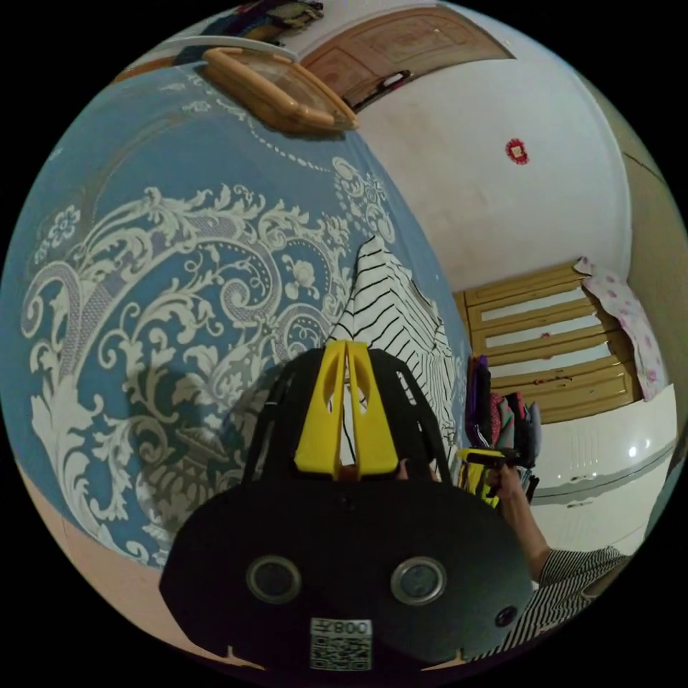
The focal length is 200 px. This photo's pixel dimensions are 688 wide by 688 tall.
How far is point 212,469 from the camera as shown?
152mm

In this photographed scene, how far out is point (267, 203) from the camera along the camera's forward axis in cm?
24.7

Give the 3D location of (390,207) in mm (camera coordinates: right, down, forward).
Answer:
(156, -504, 599)

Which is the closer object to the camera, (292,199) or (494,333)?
(292,199)

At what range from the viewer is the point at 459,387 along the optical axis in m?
0.90

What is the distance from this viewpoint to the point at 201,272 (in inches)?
6.85

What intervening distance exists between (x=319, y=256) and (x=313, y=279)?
0.165 feet

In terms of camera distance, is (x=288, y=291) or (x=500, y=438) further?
(x=500, y=438)

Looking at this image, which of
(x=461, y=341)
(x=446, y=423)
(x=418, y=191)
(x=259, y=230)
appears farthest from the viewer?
(x=418, y=191)

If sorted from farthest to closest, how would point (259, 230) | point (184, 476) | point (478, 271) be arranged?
1. point (478, 271)
2. point (259, 230)
3. point (184, 476)

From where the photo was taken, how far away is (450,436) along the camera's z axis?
2.100 feet

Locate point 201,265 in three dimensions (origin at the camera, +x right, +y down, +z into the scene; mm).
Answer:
(-156, -92, 174)

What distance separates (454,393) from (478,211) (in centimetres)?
245.5

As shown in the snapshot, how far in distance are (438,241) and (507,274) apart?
1.25m

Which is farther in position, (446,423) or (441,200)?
(441,200)

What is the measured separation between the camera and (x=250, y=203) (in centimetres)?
22.5

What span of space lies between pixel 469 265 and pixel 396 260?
9.330ft

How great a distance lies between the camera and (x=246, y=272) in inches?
8.50

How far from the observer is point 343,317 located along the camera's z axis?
0.32 m

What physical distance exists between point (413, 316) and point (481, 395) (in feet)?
2.60

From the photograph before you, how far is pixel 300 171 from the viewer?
0.31 metres

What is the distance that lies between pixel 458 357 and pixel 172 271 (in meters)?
1.11

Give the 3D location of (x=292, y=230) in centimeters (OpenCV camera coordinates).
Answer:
(-8.4, -18.8, 27.8)
